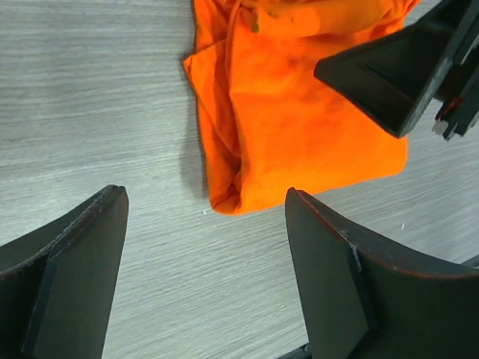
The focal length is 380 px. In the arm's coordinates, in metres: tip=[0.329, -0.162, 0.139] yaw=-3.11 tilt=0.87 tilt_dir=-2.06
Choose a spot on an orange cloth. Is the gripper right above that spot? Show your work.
Orange cloth: pixel (277, 131)
Going straight down, the gripper lands at: (113, 150)
Gap right in the picture ≈ 0.104 m
Gap up in the picture ≈ 0.011 m
Picture right, in the arm's axes = (cos(yaw), sin(yaw)) = (cos(-3.11), sin(-3.11)) = (-1.000, -0.032)
Picture up, in the arm's axes = (-sin(yaw), cos(yaw)) = (0.032, -1.000)
Move = gap right × picture right + gap up × picture up = 0.104 × (-1.000, -0.032) + 0.011 × (0.032, -1.000) = (-0.104, -0.014) m
Target = tip + move = (0.329, -0.162) + (-0.104, -0.014) = (0.225, -0.176) m
Length of the move = √((-0.104)² + (-0.014)²) = 0.105 m
Lined up (within 0.02 m)? 0.105 ≥ 0.02, so no
